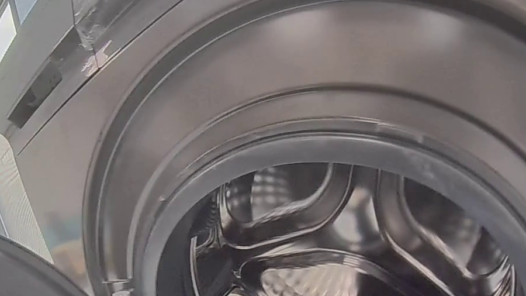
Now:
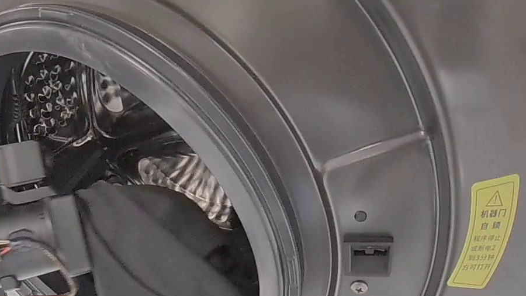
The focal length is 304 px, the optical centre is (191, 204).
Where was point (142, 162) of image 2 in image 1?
[267, 273]
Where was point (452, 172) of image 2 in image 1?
out of view
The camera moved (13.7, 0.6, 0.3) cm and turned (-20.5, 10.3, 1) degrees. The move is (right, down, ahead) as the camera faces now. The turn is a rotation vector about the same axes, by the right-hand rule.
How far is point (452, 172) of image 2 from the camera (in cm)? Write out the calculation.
Match in image 1: out of view, so can't triangulate
Depth: about 8.4 cm
